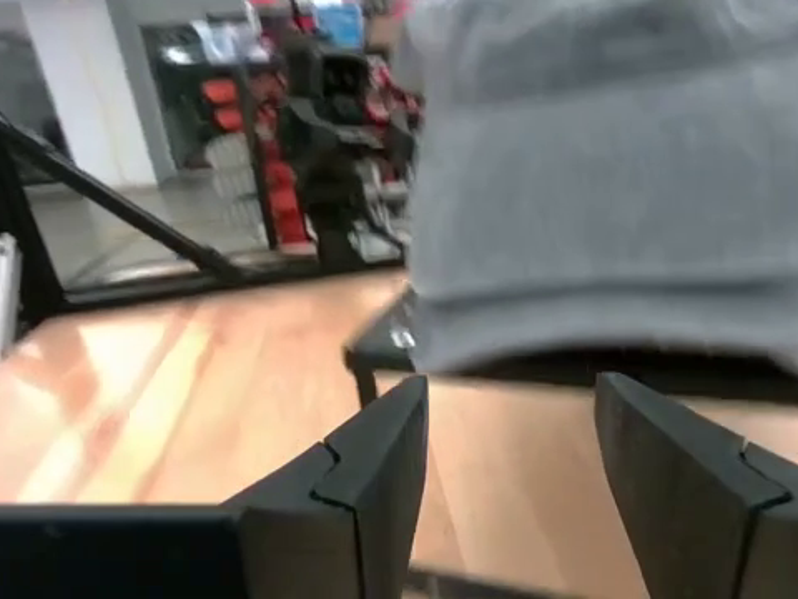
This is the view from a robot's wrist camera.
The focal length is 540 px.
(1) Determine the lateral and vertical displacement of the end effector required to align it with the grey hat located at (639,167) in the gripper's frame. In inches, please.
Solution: right 1.7, up 1.5
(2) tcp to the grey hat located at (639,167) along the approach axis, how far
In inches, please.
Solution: 2.7
